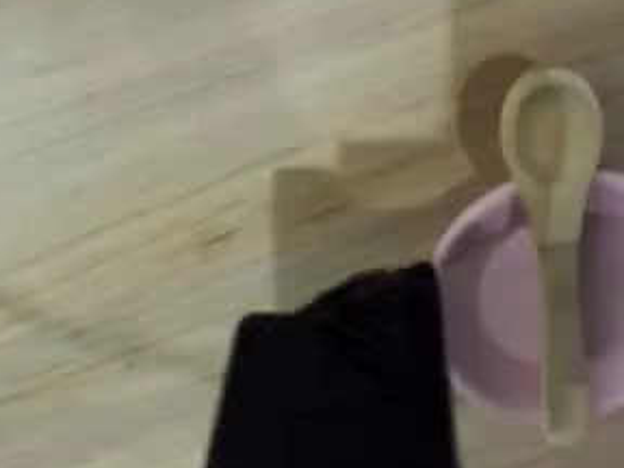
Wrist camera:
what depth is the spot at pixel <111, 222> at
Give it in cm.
About 22.3 cm.
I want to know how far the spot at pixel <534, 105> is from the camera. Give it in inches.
Roughly 7.5 in from the viewpoint.
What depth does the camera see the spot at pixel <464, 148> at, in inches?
Roughly 8.3 in.
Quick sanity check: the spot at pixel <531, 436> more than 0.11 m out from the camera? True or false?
true
